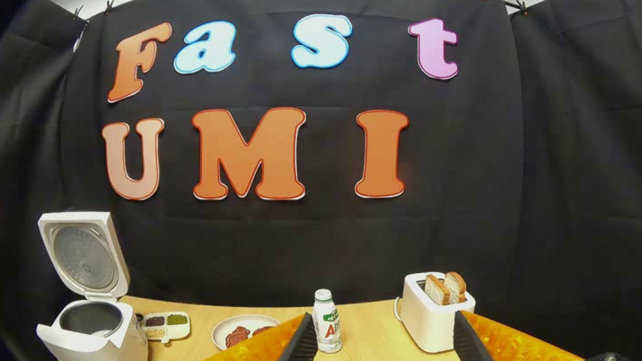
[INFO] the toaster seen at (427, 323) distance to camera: 50.6 centimetres
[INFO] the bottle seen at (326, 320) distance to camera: 55.8 centimetres
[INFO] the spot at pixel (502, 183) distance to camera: 93.1 centimetres
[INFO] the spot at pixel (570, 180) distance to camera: 72.3 centimetres
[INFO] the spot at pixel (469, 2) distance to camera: 94.5 centimetres
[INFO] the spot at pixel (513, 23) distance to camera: 101.1 centimetres
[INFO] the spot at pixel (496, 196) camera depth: 93.0 centimetres
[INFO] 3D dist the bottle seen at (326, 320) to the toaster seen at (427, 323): 21.7 centimetres
